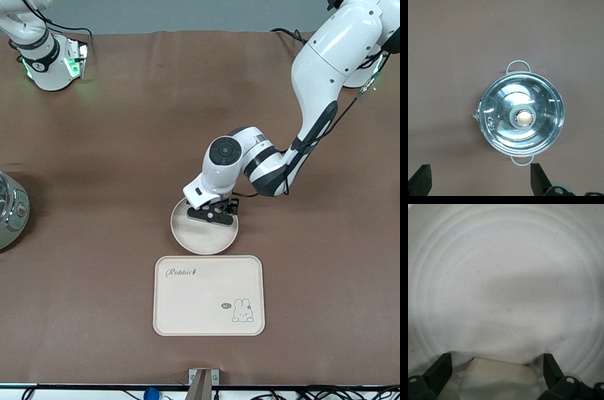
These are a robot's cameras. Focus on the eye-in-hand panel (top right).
From the wrist camera view, is the pot at pixel (x=521, y=117) on the gripper's left side? True or false? false
Along the approach direction, how far must the gripper still advance to reach the pot at pixel (x=521, y=117)? Use m. Roughly is fine. Use a full sentence. In the pointing direction, the distance still to close between the jaws and the pot at pixel (x=521, y=117) is 0.27 m.
